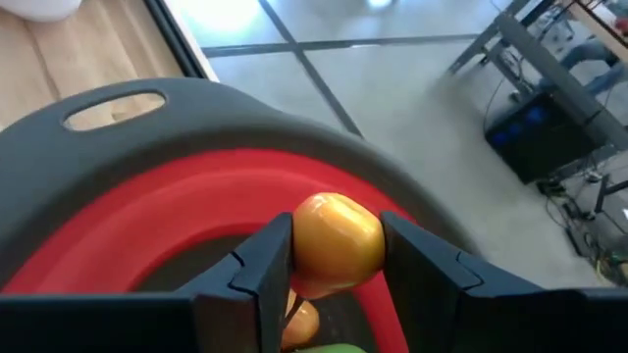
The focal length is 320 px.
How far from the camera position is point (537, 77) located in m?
2.376

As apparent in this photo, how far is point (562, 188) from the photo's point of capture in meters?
2.225

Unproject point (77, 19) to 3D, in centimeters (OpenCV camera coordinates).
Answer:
(-28.8, -19.2, 38.7)

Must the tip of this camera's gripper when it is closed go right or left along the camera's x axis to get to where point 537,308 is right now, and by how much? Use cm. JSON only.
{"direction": "right", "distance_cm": 1.9}

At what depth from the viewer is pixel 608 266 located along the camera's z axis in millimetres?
2007

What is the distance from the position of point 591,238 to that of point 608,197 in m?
0.443

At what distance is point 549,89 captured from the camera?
75.86 inches

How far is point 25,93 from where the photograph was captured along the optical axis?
0.316 metres

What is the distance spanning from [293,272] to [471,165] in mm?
2222

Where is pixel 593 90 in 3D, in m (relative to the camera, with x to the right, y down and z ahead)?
(2.016, -0.611, 2.275)

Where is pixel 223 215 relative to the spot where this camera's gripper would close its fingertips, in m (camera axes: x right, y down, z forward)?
(-0.053, 0.000, 0.044)

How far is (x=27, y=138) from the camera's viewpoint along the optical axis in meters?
0.097

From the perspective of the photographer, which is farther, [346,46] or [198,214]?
[346,46]

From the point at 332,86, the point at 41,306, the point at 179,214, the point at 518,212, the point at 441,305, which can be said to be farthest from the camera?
the point at 518,212

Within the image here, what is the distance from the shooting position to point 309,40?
202.1 centimetres

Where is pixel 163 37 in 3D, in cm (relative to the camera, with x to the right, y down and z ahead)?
(-20.2, -18.7, 43.0)

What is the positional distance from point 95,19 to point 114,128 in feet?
1.307

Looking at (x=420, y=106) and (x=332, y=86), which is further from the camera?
(x=420, y=106)

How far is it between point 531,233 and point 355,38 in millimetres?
1716

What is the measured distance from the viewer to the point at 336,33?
7.188 feet

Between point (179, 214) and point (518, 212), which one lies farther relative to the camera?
point (518, 212)

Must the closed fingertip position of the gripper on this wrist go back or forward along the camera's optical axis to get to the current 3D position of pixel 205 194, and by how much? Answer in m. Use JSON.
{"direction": "forward", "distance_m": 0.034}

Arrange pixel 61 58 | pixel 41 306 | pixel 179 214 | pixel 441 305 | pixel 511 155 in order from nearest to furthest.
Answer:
pixel 41 306 → pixel 441 305 → pixel 179 214 → pixel 61 58 → pixel 511 155

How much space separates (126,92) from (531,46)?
2.593m

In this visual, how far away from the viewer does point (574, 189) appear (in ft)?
7.512

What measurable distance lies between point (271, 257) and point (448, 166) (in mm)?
2074

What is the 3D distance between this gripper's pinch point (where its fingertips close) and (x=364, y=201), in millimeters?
60
